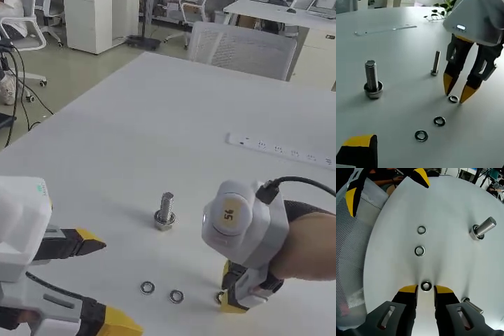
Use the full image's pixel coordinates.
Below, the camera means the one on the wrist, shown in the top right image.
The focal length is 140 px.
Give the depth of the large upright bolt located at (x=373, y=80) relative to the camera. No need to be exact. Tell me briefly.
Roughly 23 cm from the viewpoint.
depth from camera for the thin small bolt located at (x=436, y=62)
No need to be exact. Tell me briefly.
Depth: 31 cm.
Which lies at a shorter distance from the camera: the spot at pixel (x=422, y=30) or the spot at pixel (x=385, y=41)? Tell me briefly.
Should be the spot at pixel (x=385, y=41).
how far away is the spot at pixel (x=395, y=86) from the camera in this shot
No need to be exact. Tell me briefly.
About 28 cm from the camera.
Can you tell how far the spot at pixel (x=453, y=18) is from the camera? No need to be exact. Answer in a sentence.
It's 14 cm away.
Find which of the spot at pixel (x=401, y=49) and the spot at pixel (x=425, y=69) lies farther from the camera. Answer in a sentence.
It would be the spot at pixel (x=401, y=49).
